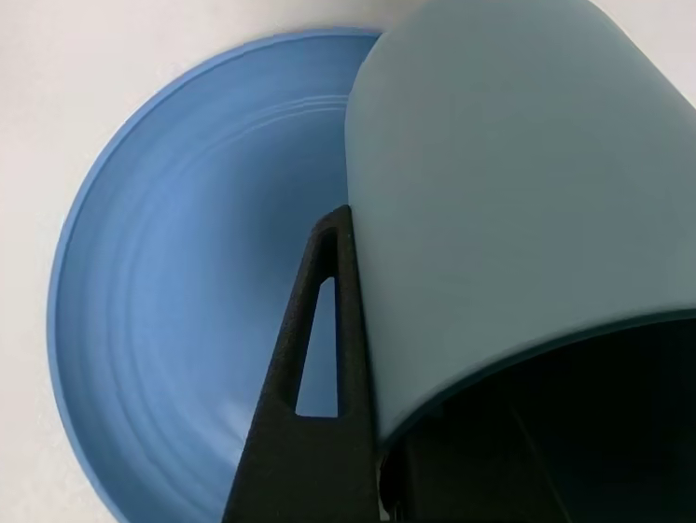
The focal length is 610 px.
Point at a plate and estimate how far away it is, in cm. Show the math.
Pixel: (214, 182)
Edge pixels: (104, 501), (265, 38)
Apparent size = sqrt((265 - 104)**2 + (501 - 38)**2) = 490 px
Actual size ~ 16.9 cm
Distance from the camera = focal length * actual size / apparent size = 610 * 16.9 / 490 = 21.0 cm
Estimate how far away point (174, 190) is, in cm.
22.8
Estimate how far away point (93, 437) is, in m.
0.205
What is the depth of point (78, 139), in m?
0.241
